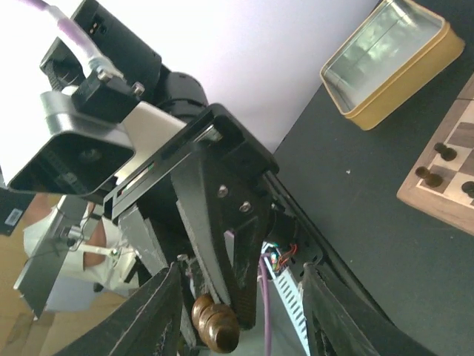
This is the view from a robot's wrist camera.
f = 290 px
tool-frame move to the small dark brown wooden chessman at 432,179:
Right 225 mm, then down 76 mm, then forward 234 mm.
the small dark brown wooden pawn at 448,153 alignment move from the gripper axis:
Right 242 mm, then down 48 mm.
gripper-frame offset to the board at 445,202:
Right 234 mm, then down 95 mm, then forward 215 mm.
